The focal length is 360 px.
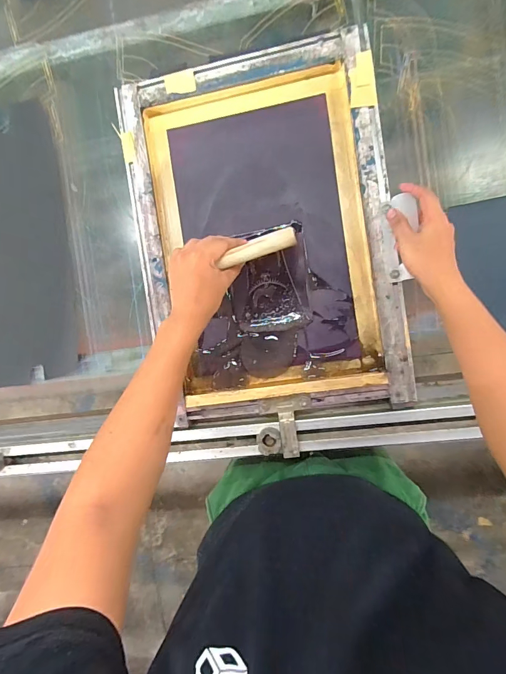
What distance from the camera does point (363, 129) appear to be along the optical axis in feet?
1.71

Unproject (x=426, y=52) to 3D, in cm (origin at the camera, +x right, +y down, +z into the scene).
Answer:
(25.2, -41.2, 52.0)

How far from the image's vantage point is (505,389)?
34.3cm

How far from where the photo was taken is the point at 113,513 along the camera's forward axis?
0.32 meters

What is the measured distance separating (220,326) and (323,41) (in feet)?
1.47

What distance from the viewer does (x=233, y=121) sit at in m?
0.57

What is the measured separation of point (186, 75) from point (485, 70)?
43.3 centimetres

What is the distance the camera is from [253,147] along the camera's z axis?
0.58 metres

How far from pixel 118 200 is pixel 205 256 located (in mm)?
268

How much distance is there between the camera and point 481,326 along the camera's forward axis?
37.2cm

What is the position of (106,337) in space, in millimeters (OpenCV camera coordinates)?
(-259, 2, 632)

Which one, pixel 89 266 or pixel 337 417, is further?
pixel 89 266

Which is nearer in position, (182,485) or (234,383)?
(234,383)

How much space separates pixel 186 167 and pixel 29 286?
0.37m

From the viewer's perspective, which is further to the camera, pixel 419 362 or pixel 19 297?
pixel 19 297

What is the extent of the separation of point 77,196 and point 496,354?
2.167 ft

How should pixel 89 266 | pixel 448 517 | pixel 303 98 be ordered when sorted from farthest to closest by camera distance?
1. pixel 448 517
2. pixel 89 266
3. pixel 303 98

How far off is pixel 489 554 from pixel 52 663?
4.480 feet

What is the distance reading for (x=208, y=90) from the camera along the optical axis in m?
0.55

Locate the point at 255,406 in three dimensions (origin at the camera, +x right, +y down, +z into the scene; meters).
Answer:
(0.004, 0.110, 0.572)

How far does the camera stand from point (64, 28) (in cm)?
59.9

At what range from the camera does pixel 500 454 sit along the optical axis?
34.6 centimetres

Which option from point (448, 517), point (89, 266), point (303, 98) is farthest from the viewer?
point (448, 517)
